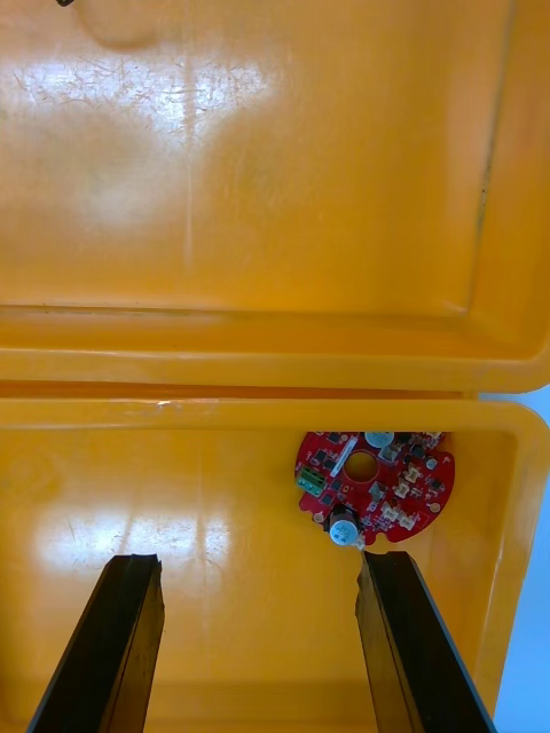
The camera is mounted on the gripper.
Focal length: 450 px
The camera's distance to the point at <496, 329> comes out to 22 cm.
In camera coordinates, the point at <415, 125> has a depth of 22 cm.
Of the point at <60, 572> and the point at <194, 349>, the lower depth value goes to the point at <194, 349>.
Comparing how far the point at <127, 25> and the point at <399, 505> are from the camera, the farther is the point at <399, 505>.
